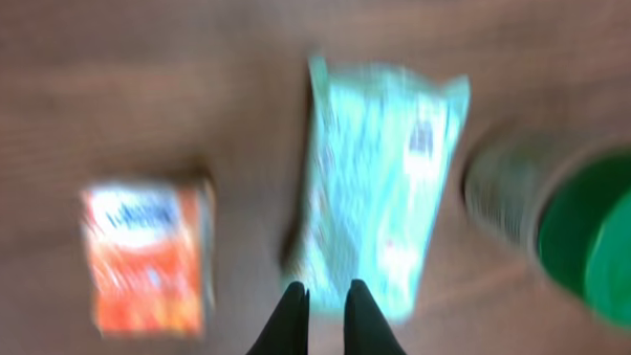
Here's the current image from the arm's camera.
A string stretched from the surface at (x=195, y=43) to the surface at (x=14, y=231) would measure 13.4 cm.
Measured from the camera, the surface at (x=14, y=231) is 17.6 cm away.
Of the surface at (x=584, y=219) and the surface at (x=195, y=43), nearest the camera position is the surface at (x=584, y=219).
